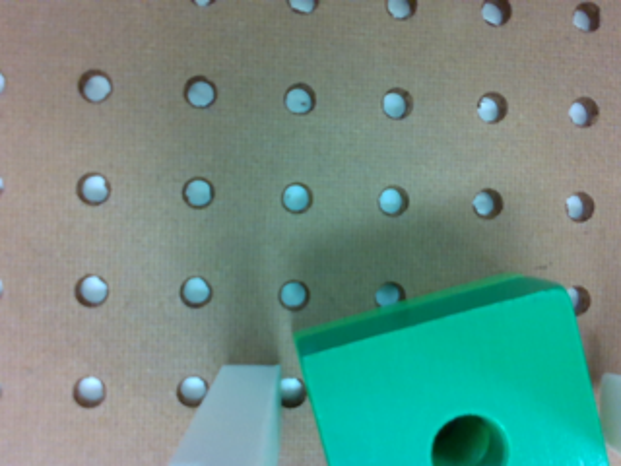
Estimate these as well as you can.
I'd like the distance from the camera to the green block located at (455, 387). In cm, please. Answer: 13 centimeters
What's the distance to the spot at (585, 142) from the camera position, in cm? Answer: 16 centimeters
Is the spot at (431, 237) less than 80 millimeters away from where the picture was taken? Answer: no
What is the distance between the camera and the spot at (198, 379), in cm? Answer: 15 centimeters
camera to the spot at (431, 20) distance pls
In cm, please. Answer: 16 centimeters
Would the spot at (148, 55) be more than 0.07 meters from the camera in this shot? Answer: yes
